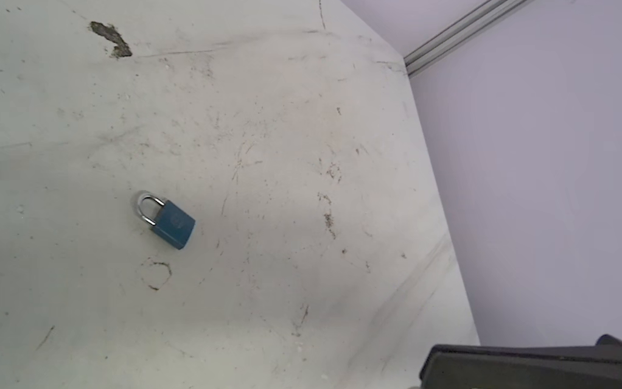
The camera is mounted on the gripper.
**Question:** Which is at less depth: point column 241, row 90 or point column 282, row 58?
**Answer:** point column 241, row 90

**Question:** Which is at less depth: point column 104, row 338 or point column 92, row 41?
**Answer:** point column 104, row 338

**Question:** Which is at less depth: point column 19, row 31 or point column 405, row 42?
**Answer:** point column 19, row 31

